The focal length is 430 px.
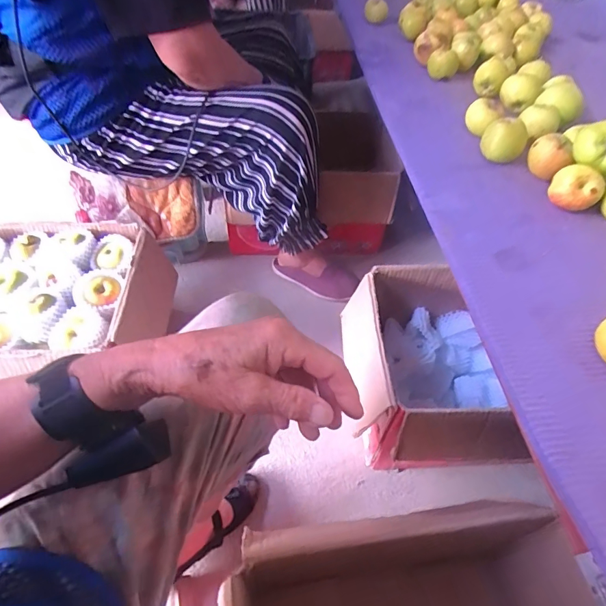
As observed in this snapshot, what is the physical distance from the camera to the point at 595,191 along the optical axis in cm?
56.9

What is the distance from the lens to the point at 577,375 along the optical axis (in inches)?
17.17

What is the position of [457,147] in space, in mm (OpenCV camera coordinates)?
(249, -250, 690)

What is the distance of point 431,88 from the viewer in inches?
31.48

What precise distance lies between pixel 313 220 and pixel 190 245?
1.166ft

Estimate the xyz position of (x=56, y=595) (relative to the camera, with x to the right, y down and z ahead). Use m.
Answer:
(-0.176, 0.209, 0.307)

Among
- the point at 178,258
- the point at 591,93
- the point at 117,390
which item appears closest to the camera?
the point at 117,390

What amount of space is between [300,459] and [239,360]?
1.904ft

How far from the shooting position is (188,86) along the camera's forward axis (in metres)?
0.711

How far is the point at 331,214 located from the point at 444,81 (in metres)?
0.342

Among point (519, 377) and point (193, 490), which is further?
point (519, 377)

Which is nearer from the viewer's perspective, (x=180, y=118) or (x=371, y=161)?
(x=180, y=118)

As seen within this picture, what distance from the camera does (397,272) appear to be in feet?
2.464

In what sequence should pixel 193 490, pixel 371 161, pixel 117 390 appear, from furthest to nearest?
1. pixel 371 161
2. pixel 193 490
3. pixel 117 390

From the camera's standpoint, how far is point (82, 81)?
670 mm

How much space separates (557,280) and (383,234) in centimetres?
55.8

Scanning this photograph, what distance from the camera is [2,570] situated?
1.004 feet

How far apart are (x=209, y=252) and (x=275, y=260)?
7.11 inches

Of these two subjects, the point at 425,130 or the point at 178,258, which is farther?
the point at 178,258

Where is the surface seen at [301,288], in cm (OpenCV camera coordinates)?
(-0.4, -3.3, 102.3)

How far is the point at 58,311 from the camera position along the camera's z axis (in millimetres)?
658

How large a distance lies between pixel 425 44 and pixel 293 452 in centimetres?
81.2

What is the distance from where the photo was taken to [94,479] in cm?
30.6
